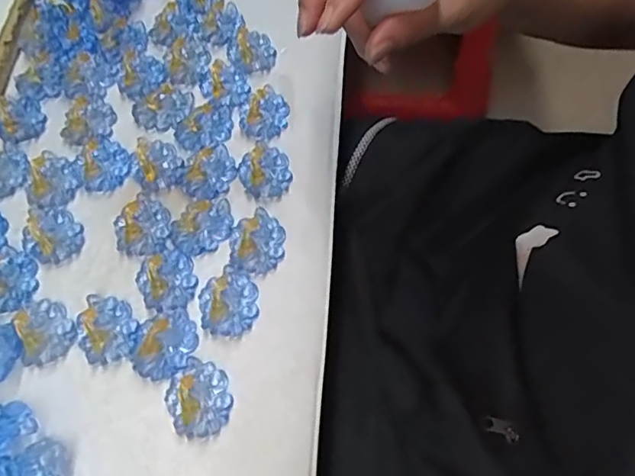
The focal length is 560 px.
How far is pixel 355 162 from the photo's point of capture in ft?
1.514

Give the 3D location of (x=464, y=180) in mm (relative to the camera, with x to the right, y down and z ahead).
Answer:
(113, -44, 428)

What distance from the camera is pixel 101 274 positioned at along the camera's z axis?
0.307 meters

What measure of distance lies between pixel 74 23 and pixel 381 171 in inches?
9.83

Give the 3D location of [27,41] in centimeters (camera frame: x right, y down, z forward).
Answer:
(-19.5, -13.2, 37.4)

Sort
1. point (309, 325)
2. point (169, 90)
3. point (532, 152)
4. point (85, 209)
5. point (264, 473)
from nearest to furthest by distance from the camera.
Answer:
point (264, 473) → point (309, 325) → point (85, 209) → point (169, 90) → point (532, 152)

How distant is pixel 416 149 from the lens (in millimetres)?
462

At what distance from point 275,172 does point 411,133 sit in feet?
0.593

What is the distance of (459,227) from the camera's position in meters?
0.410

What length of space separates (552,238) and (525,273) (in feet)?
0.076

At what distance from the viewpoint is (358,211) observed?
0.438 meters

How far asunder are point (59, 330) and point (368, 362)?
7.78 inches

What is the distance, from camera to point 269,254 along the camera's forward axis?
30.9 cm

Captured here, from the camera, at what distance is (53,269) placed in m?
0.306

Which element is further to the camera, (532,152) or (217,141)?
(532,152)

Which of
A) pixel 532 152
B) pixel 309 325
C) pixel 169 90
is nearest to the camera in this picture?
pixel 309 325

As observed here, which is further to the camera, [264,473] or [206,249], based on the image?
[206,249]

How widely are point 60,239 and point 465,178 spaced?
0.288 meters

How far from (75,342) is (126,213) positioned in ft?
0.238

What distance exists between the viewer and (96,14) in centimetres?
37.5

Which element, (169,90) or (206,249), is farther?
(169,90)

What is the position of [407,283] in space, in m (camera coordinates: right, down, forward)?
(0.065, 0.033, 0.403)

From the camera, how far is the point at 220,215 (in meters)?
0.319
